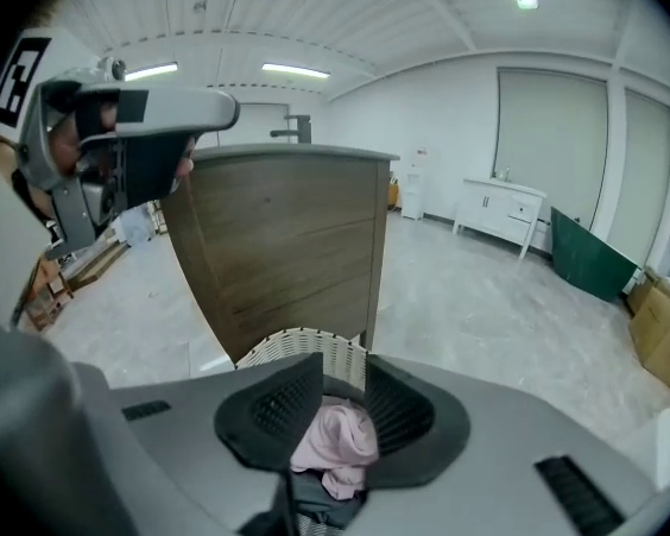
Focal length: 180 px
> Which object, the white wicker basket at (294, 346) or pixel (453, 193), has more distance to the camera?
Of the white wicker basket at (294, 346) and pixel (453, 193), the camera is farther from pixel (453, 193).
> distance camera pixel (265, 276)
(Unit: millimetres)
From the lens, pixel (265, 276) is about 326 mm away.
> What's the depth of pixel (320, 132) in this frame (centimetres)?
The estimated depth of pixel (320, 132) from the camera is 412.1 cm.
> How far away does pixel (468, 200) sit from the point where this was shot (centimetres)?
From the lens, pixel (468, 200) is about 185.1 cm away.
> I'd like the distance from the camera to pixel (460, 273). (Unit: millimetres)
From where the picture was taken, pixel (460, 273) is about 1296 mm away.
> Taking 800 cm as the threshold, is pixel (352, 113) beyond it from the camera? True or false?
false
